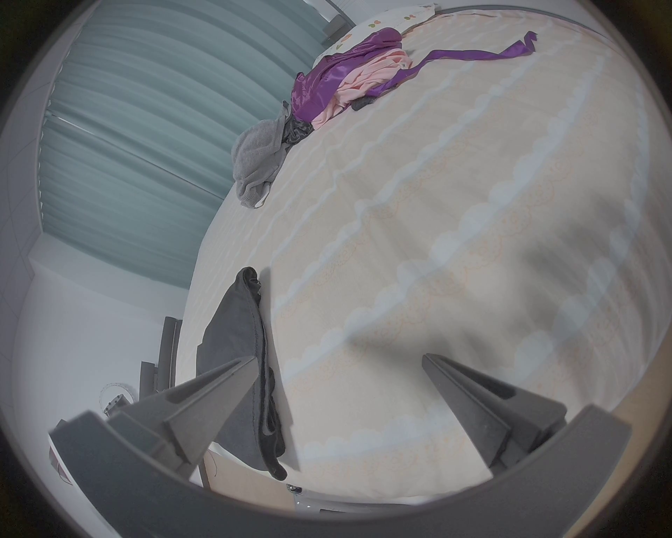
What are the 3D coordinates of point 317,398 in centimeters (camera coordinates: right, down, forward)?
(-1.4, 10.2, 12.6)

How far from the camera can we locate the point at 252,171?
1.205 ft

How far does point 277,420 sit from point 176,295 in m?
2.877

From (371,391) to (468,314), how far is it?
0.247 ft

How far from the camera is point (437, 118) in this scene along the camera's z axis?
0.133 metres

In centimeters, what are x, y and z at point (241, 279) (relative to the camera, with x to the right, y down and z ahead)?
(-12.3, 1.3, 22.2)

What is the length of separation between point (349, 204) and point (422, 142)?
93 millimetres

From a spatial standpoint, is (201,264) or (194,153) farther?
(194,153)

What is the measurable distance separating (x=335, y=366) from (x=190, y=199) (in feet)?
6.435

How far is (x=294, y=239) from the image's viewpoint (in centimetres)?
22.7

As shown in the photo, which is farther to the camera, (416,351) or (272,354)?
(272,354)

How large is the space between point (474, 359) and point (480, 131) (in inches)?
6.64

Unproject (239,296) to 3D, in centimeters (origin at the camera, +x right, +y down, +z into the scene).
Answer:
(-12.9, 3.7, 22.6)

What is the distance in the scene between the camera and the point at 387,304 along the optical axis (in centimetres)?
11.7

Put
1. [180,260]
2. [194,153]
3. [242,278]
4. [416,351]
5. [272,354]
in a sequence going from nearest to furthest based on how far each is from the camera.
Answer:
1. [416,351]
2. [272,354]
3. [242,278]
4. [194,153]
5. [180,260]

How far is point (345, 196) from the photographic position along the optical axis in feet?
0.606

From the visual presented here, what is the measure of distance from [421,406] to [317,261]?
14.7cm

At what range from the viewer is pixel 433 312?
0.314 ft

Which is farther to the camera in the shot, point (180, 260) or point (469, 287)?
point (180, 260)

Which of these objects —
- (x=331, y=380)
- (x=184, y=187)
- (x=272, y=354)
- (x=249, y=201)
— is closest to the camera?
(x=331, y=380)

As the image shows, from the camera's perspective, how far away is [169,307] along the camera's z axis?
6.150ft

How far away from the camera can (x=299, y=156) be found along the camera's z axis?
0.334 metres

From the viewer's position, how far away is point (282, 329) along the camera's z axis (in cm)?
18.6
